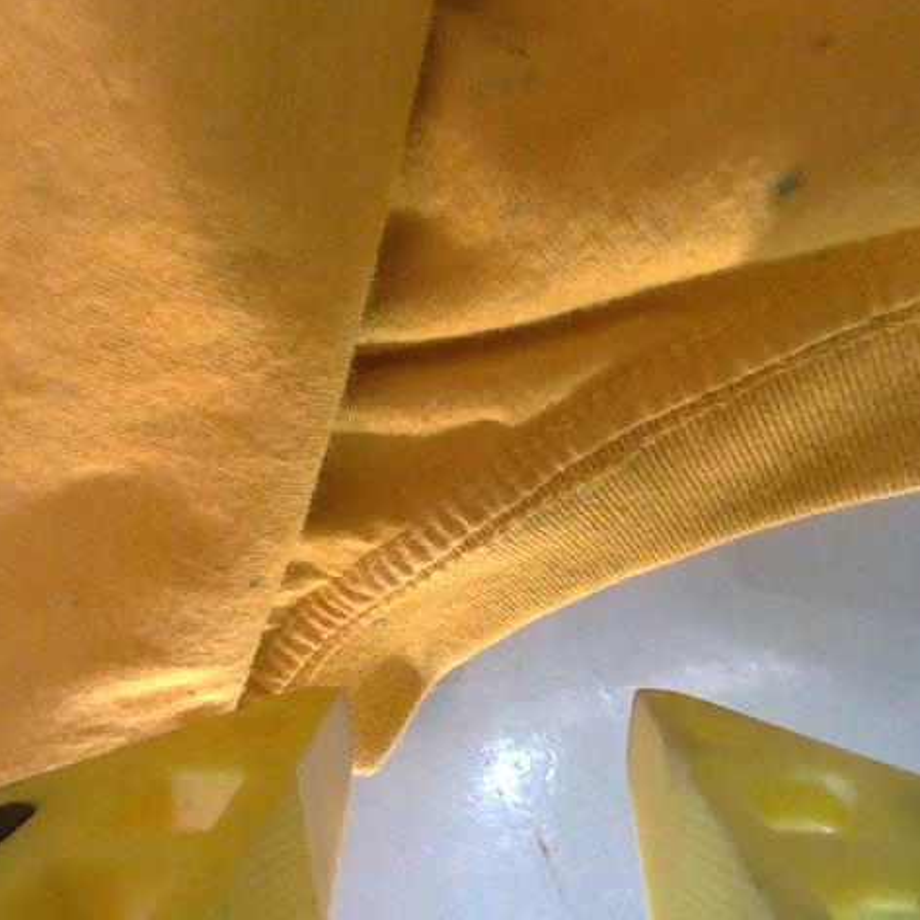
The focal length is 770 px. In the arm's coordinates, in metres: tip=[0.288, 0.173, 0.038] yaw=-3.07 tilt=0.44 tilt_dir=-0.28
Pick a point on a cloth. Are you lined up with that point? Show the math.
Cloth: at (324, 330)
Where the gripper would land: (555, 630)
Offset right in the image ≈ -0.021 m
Offset up in the image ≈ 0.048 m
Image right, in the arm's axes = (cos(yaw), sin(yaw)) = (cos(-3.07), sin(-3.07)) = (-0.997, -0.072)
Image up, in the arm's axes = (-sin(yaw), cos(yaw)) = (0.072, -0.997)
Move = offset right × image right + offset up × image up = -0.021 × (-0.997, -0.072) + 0.048 × (0.072, -0.997) = (0.024, -0.046) m
New position = tip + move = (0.288, 0.173) + (0.024, -0.046) = (0.312, 0.127) m
Distance to move = √(0.024² + (-0.046)²) = 0.052 m
Lined up (within 0.02 m)? 0.052 ≥ 0.02, so no
